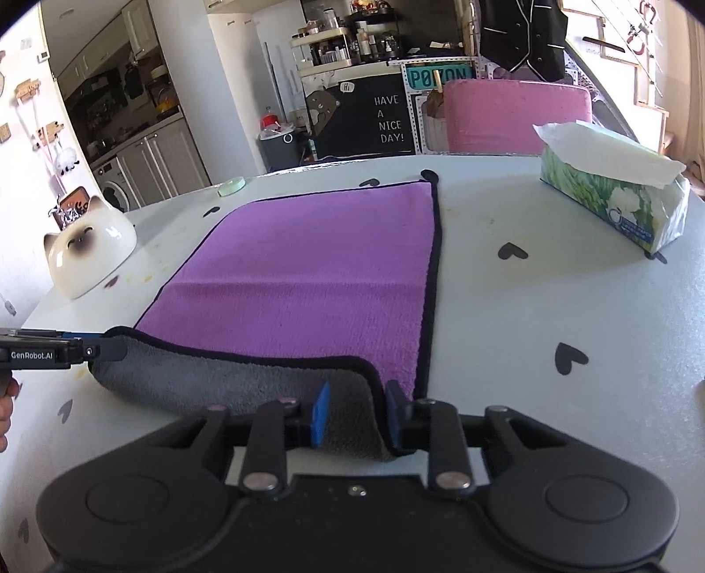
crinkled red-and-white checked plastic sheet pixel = Not visible
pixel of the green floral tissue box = [617, 203]
